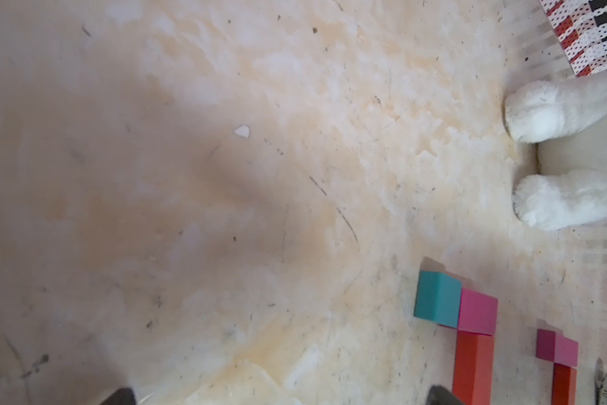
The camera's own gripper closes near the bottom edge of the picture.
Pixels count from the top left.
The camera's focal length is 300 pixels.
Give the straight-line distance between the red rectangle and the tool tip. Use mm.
About 196 mm.

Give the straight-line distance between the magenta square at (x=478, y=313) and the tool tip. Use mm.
About 195 mm.

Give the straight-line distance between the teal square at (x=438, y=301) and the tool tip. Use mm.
About 141 mm.

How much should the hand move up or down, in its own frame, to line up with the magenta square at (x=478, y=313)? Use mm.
Down: 62 mm.

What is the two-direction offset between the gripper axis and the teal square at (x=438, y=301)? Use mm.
Right: 103 mm / down: 35 mm.

